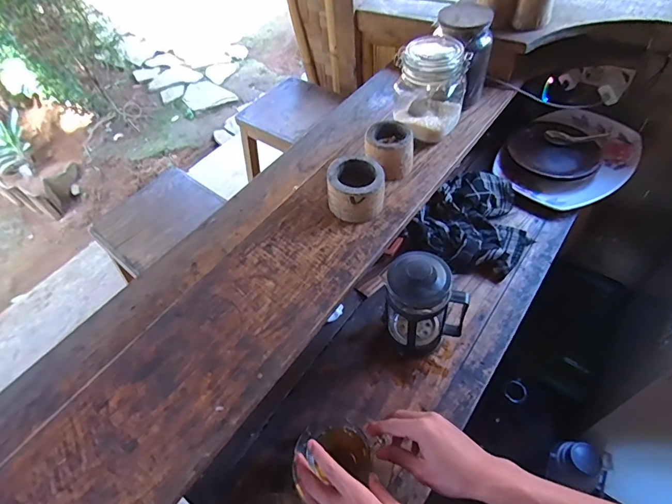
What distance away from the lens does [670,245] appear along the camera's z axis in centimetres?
126.0

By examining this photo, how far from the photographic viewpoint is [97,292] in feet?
6.217

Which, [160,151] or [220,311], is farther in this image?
[160,151]

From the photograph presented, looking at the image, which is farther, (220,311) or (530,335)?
(530,335)

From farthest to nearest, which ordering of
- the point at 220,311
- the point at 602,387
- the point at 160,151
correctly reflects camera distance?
1. the point at 160,151
2. the point at 602,387
3. the point at 220,311

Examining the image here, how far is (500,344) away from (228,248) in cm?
54.2

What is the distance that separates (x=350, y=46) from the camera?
1.352 m

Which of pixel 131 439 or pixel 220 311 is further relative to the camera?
pixel 220 311

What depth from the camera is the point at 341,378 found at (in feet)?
2.121

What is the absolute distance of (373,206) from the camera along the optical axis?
2.058 ft

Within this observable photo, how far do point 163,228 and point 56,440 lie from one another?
2.230ft

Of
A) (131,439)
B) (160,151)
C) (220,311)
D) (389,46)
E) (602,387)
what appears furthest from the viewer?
(160,151)

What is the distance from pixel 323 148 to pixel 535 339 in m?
0.831

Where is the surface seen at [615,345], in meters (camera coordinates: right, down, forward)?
(0.836, 0.279, 1.221)

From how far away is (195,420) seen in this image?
19.01 inches

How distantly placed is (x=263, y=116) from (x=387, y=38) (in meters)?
0.464

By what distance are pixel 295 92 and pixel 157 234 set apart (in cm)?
68.9

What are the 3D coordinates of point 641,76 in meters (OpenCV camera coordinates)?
(0.669, -0.386, 0.894)

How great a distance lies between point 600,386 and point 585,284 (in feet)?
1.239

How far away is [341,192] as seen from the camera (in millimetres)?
617

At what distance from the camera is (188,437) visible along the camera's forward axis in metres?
0.471

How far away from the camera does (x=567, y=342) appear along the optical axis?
1.214 m

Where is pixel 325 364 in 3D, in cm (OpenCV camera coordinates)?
(-1.8, 18.4, 66.6)
